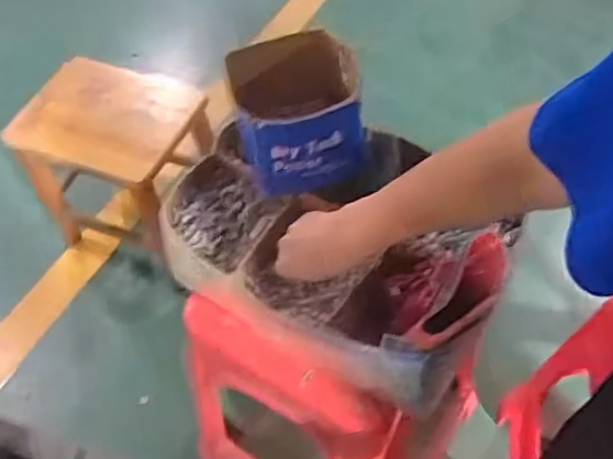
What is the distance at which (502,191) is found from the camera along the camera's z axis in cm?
46.0

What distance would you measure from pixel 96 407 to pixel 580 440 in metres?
0.913

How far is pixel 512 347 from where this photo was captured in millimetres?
1314

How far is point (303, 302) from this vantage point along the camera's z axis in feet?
2.428

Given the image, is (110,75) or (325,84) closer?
(325,84)

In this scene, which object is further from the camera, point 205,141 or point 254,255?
point 205,141

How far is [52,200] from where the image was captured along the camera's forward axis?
4.729 ft

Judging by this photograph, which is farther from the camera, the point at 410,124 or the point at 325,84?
the point at 410,124

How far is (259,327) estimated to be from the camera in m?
0.804

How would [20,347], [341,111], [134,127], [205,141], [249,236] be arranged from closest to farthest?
1. [341,111]
2. [249,236]
3. [134,127]
4. [205,141]
5. [20,347]

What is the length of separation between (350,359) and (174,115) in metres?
0.732

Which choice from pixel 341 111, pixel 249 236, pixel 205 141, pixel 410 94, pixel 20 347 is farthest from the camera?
pixel 410 94

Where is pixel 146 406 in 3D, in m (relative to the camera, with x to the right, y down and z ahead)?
(-0.308, 0.342, 1.265)

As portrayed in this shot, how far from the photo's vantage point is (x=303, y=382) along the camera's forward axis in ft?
2.482

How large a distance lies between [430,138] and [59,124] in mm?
1272

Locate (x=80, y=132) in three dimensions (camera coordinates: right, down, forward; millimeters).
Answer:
(-414, -178, 1203)

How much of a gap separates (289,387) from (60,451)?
25.3 cm

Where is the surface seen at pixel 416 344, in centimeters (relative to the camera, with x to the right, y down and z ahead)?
(10.6, 11.0, 63.0)

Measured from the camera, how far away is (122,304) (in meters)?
1.371

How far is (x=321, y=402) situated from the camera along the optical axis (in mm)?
743

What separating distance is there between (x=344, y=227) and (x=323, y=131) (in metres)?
0.143

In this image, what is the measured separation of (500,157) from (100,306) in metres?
1.074

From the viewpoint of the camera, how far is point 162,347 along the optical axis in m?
1.334
